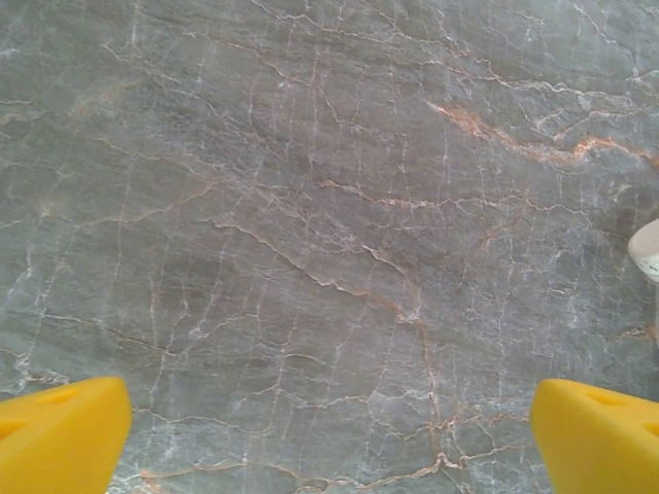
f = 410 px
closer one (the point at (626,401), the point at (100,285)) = the point at (626,401)
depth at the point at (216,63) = 16.7 cm
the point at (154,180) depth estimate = 15.7 cm
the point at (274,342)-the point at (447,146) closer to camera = the point at (274,342)
